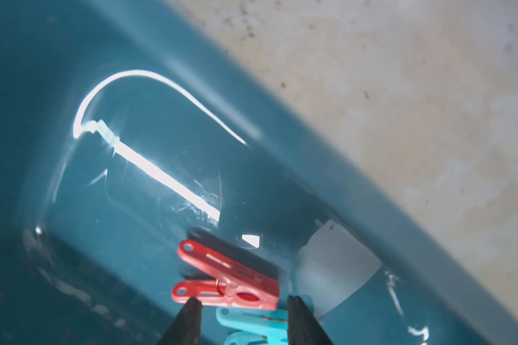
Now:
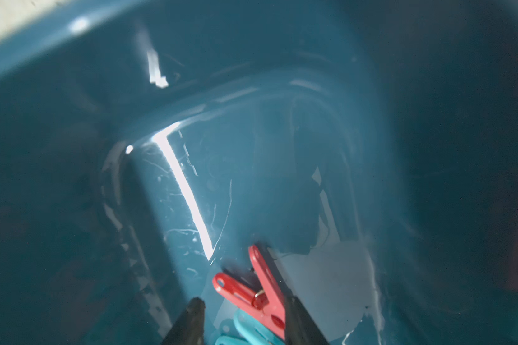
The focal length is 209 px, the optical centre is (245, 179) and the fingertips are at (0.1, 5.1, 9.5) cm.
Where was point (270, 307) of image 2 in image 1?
[236, 285]
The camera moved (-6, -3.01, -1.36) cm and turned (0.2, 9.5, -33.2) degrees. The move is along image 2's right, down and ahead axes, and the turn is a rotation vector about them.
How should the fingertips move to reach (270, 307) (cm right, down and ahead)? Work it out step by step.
In image 1: (236, 285)
Lens distortion: small
Without the rotation = (236, 285) rotated by (-0.2, -9.5, 33.2) degrees = (142, 257)
Parallax in x = 142 − 270 = -128 px
Pixels from centre = 142 − 245 = -103 px
Depth = (focal length × move right − pixels from centre × move ahead) ÷ parallax = (209 × (-6) − (-103) × (-1.36)) ÷ (-128) = (-1254 − 140.08) ÷ (-128) = -1394.08 ÷ (-128) = 10.9 cm
Right of the camera ≈ 1.3 cm
Down from the camera ≈ 6.2 cm
Offset = (right, down, depth) − fingertips = (1.3, 6.2, 10.9) − (0.1, 5.1, 9.5) = (1.2, 1.1, 1.4) cm
Between the fingers? maybe
